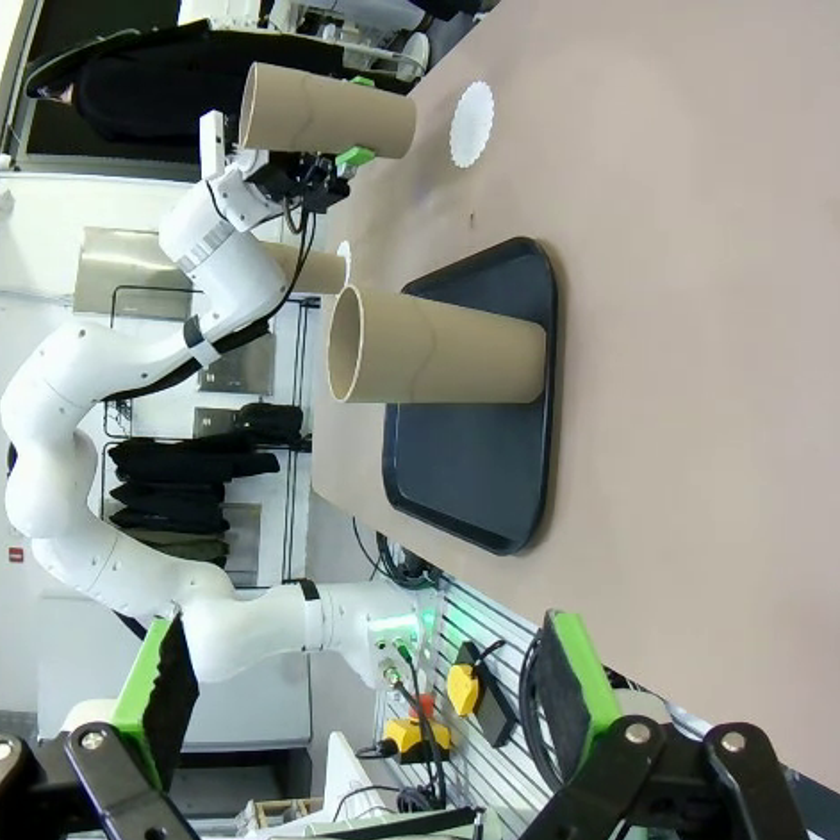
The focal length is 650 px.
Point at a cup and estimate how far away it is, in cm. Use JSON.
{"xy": [402, 348], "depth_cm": 43.2}
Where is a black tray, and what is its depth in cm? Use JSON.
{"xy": [464, 464], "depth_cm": 61.4}
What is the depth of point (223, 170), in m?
0.662
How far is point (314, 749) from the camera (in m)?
4.363
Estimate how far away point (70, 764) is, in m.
0.107
